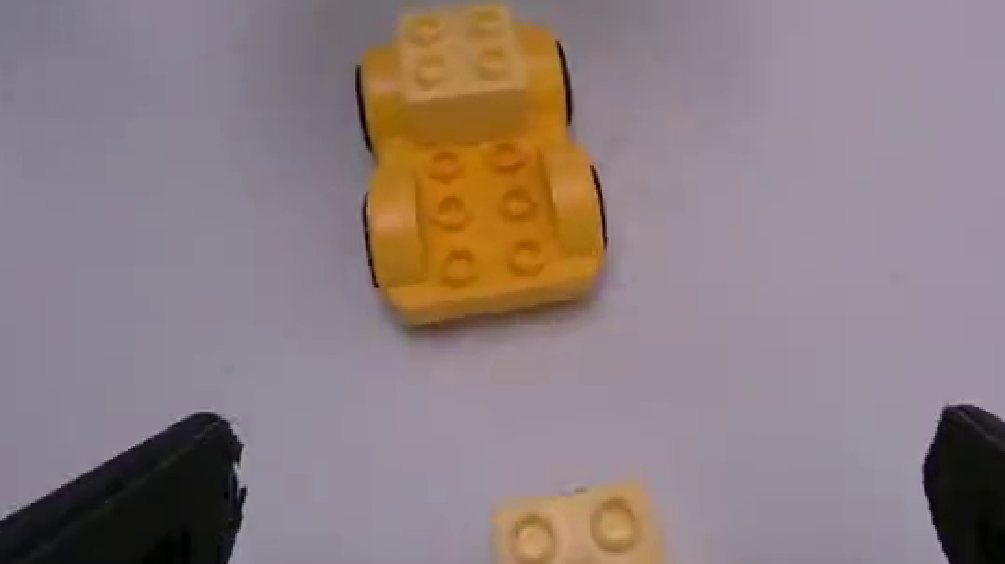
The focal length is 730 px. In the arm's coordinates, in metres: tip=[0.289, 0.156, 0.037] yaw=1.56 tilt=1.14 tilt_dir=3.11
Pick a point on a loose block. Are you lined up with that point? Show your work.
Loose block: pixel (583, 555)
Where the gripper would land if lowered vertically: (574, 551)
Gap right in the image ~ 0.001 m
Gap up in the image ~ -0.001 m
Image right, in the arm's axes = (cos(yaw), sin(yaw)) = (cos(1.56), sin(1.56)) = (0.011, 1.000)
Image up, in the arm's axes = (-sin(yaw), cos(yaw)) = (-1.000, 0.011)
Move = gap right * image right + gap up * image up = 0.001 * (0.011, 1.000) + (-0.001) * (-1.000, 0.011) = (0.001, 0.001) m
New position = tip + move = (0.289, 0.156) + (0.001, 0.001) = (0.290, 0.157) m
Distance to move = sqrt(0.001**2 + 0.001**2) = 0.001 m
Lined up (within 0.02 m)? 0.001 < 0.02, so yes
